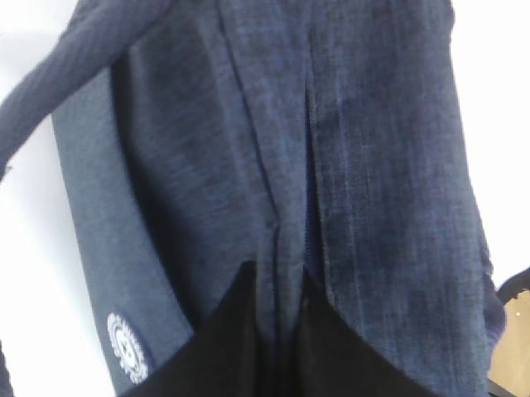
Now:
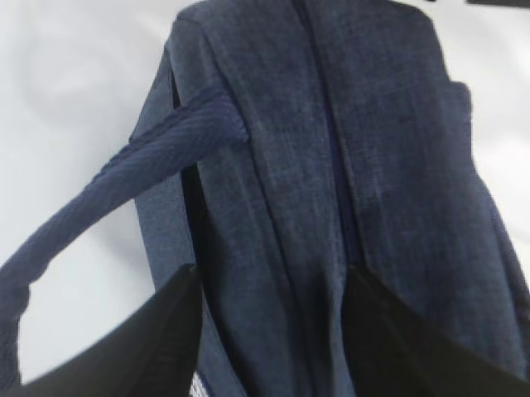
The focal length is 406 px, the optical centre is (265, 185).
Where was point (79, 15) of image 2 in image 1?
out of view
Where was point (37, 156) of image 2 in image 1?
out of view
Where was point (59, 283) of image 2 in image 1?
out of view
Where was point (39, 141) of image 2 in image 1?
out of view
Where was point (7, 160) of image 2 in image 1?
out of view
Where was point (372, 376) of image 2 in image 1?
on the gripper
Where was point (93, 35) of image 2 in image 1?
out of view
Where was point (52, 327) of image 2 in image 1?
out of view
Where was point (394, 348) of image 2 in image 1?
on the gripper
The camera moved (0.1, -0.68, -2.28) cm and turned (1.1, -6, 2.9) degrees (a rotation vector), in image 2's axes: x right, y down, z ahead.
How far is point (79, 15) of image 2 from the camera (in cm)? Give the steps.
Match in image 1: out of view, so can't triangulate
Estimated depth ≈ 29.2 cm
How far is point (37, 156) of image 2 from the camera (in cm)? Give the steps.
Match in image 1: out of view, so can't triangulate
Estimated depth ≈ 27.6 cm
